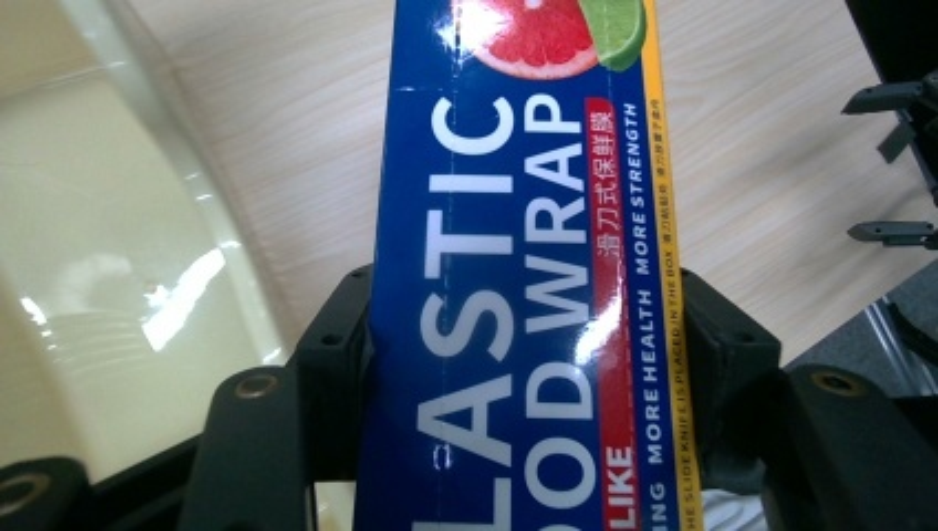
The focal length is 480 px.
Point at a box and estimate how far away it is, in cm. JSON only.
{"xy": [520, 275], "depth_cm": 9.1}
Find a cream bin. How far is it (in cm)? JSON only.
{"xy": [122, 275], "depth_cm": 30.4}
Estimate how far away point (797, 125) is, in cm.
42.3
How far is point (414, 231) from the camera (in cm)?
9.4
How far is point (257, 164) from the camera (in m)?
0.322
